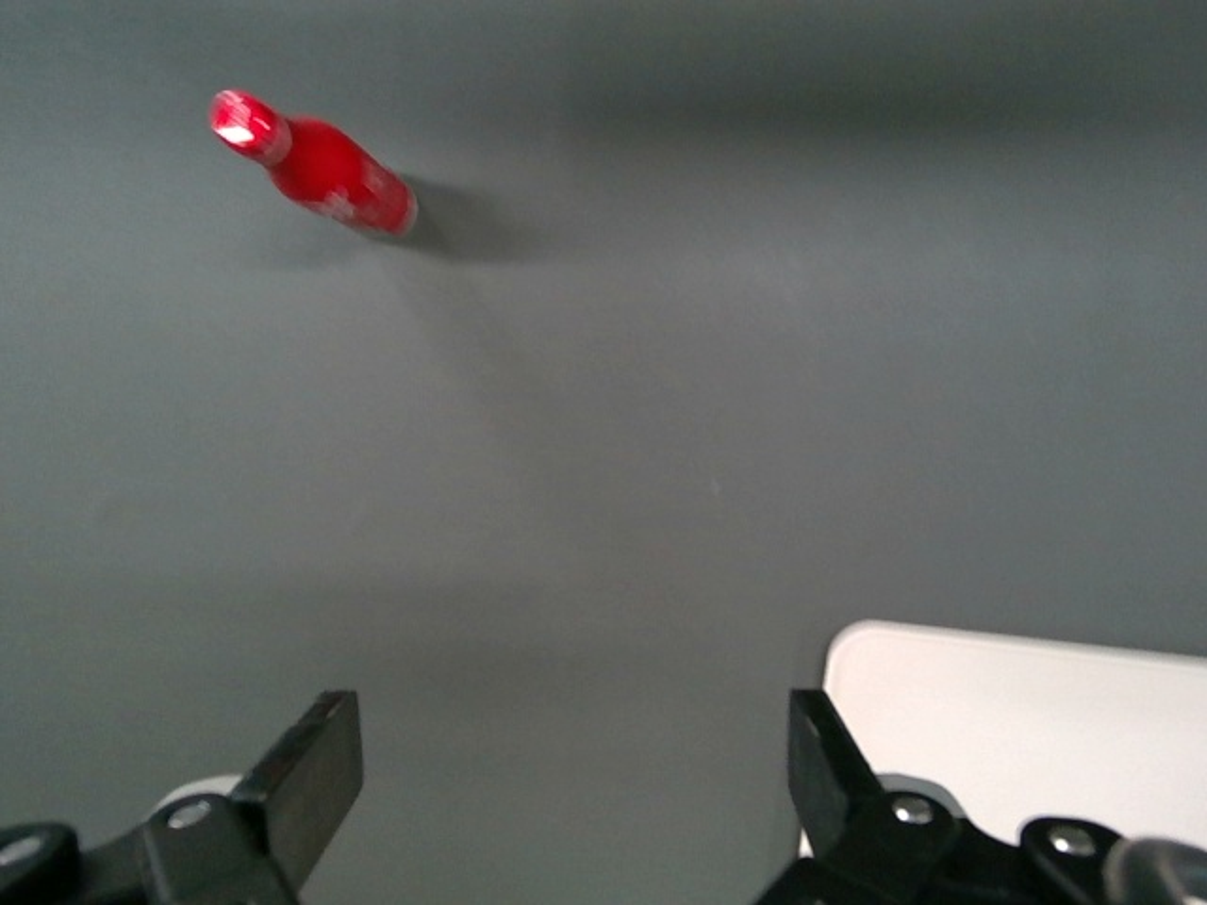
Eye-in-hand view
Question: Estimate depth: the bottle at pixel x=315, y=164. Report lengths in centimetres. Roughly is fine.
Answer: The camera is 41 cm from the bottle at pixel x=315, y=164.

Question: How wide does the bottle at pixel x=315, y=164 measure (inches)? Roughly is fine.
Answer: Somewhere near 2 in.

